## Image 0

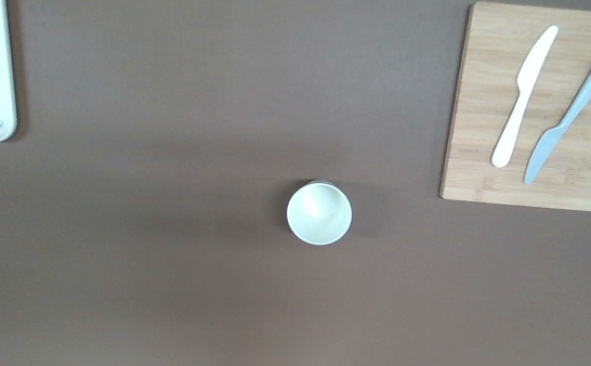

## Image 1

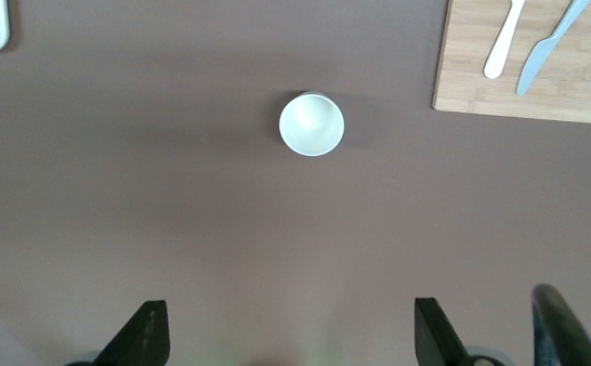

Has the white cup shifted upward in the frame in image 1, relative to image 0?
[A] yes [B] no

A

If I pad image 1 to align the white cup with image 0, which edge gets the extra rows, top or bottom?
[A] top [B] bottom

A

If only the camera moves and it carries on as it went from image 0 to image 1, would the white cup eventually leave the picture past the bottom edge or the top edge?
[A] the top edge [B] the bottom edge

A

